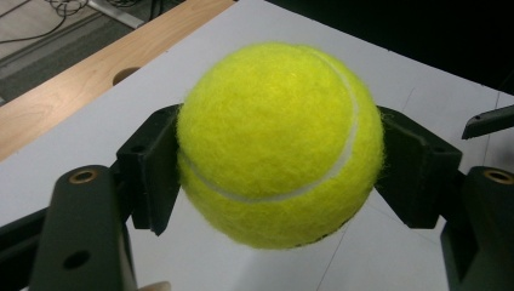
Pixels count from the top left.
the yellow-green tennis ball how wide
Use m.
About 0.067 meters.
